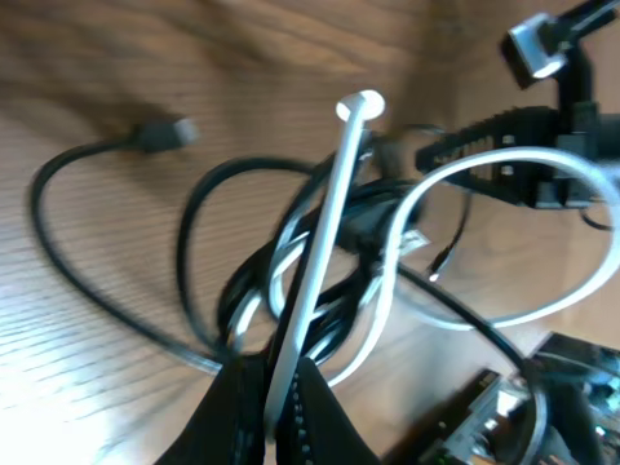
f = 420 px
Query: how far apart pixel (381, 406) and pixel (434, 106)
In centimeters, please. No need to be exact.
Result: 29
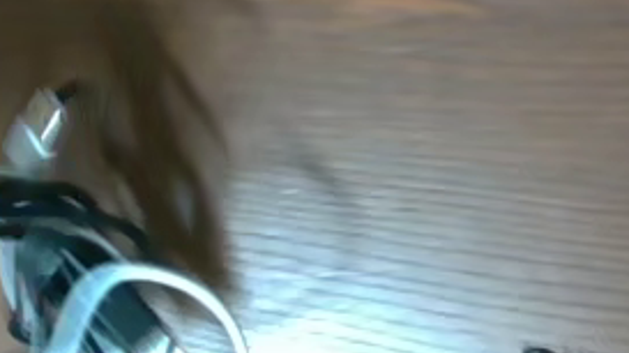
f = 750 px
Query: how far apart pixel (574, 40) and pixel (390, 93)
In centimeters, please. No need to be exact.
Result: 6
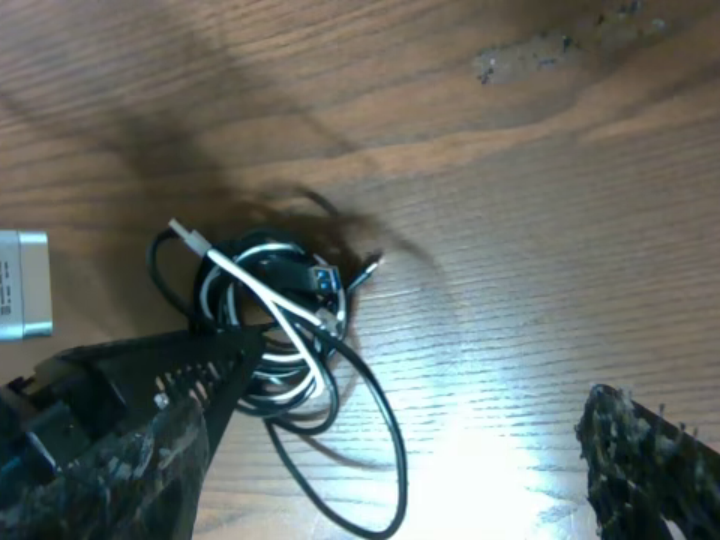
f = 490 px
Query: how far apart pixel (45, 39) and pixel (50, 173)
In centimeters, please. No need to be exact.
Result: 8
